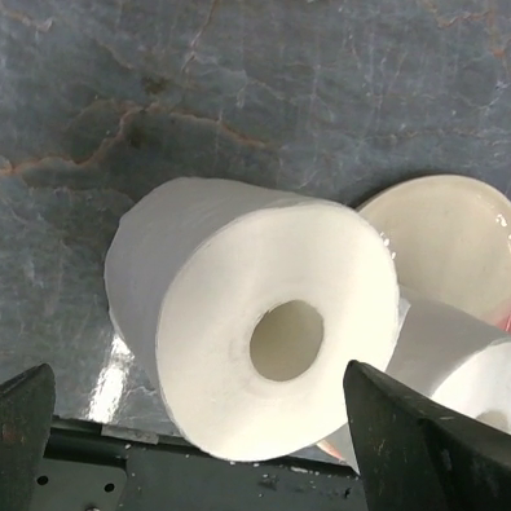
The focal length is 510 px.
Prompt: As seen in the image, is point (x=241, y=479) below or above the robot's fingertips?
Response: below

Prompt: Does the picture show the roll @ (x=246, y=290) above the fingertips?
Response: yes

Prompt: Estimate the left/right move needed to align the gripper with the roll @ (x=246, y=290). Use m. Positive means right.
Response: 0.017

